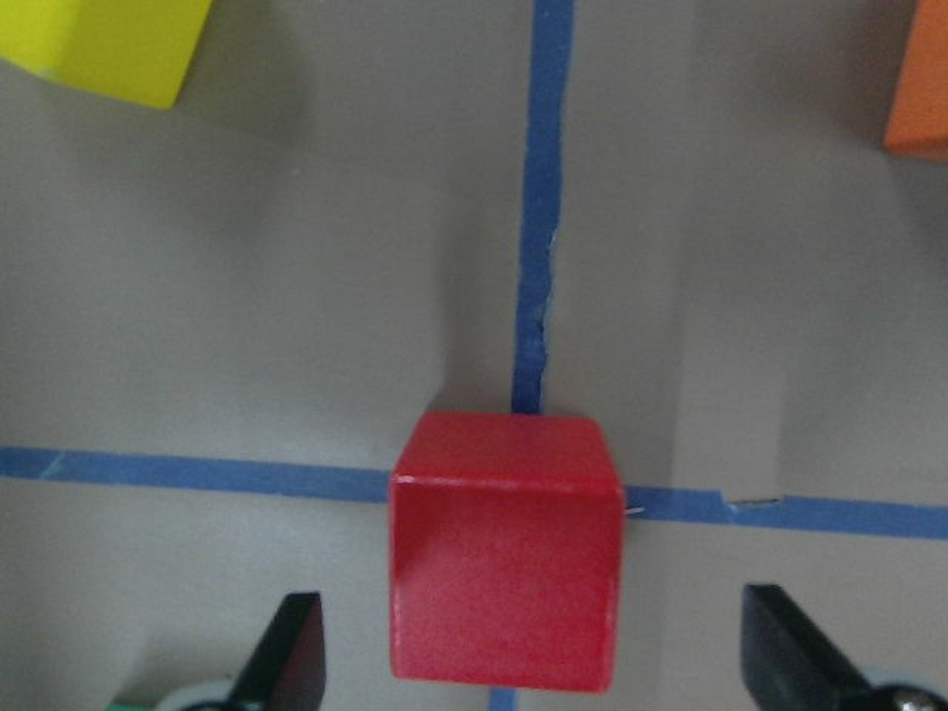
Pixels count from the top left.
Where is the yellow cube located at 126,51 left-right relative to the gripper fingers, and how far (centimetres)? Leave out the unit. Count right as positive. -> -8.7
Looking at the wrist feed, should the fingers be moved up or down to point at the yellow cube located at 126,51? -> up
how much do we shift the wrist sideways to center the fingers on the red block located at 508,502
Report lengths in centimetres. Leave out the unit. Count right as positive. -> -0.5
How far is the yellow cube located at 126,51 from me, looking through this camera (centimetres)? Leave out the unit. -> 14.7
